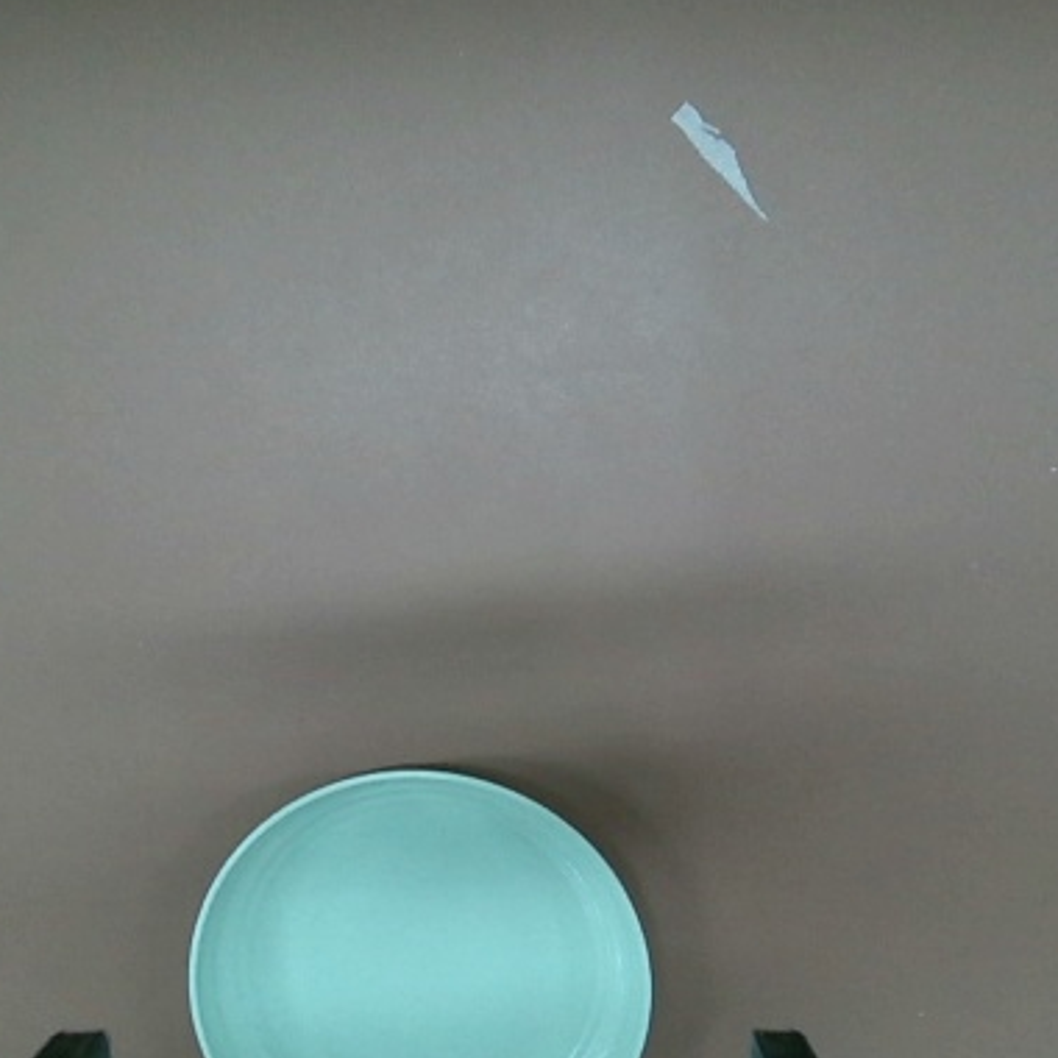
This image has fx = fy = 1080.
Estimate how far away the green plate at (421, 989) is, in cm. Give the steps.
True size: about 19.5 cm
Edges: (190, 985), (650, 985)
Apparent size = 650 - 190 = 460 px
Distance = focal length * true size / apparent size = 1080 * 19.5 / 460 = 45.8 cm
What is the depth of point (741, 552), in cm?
44.4
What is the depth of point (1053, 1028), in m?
0.48
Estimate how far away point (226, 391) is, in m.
0.43
